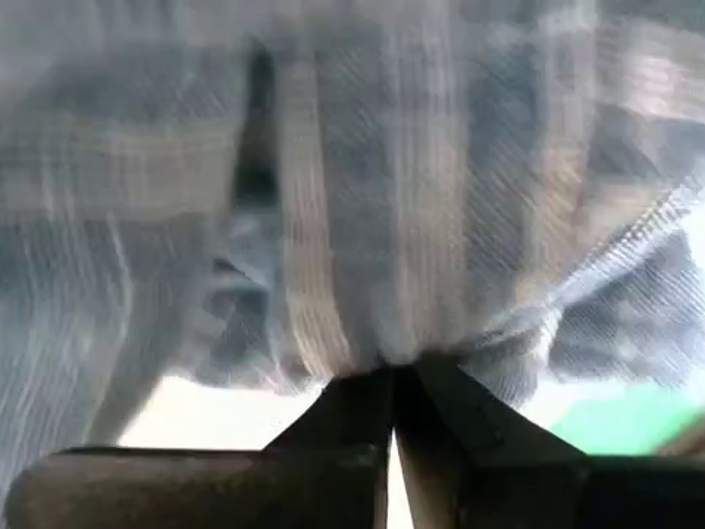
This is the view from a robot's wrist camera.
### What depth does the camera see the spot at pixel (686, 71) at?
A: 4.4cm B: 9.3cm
B

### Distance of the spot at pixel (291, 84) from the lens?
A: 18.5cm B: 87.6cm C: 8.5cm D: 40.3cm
C

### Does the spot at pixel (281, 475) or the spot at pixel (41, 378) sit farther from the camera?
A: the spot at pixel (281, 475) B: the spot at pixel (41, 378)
B

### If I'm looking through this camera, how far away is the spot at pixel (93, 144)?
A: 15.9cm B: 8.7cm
B

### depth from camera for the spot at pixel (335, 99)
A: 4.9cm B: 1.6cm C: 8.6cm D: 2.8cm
C

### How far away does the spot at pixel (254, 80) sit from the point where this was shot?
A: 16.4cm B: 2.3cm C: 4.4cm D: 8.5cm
D

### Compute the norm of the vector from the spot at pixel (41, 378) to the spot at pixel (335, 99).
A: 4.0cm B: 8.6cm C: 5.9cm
B

